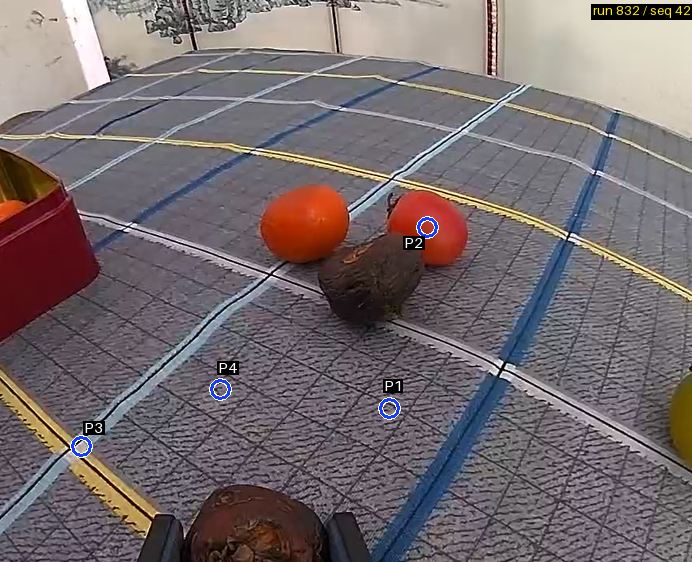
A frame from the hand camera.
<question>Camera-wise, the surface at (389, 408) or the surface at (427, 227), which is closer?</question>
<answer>The surface at (389, 408)</answer>
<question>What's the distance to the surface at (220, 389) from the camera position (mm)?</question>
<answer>160 millimeters</answer>
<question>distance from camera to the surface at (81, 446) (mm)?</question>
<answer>141 millimeters</answer>
